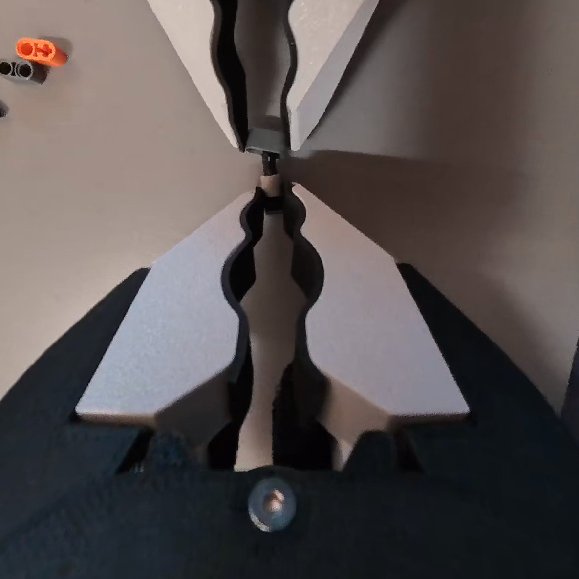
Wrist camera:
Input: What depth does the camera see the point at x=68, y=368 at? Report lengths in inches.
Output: 2.8 in.
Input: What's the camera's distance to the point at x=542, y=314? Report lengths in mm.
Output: 165 mm.
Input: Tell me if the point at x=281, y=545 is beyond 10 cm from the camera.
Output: No.
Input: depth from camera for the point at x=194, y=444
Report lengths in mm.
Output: 76 mm.
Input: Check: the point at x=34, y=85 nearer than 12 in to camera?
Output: Yes.
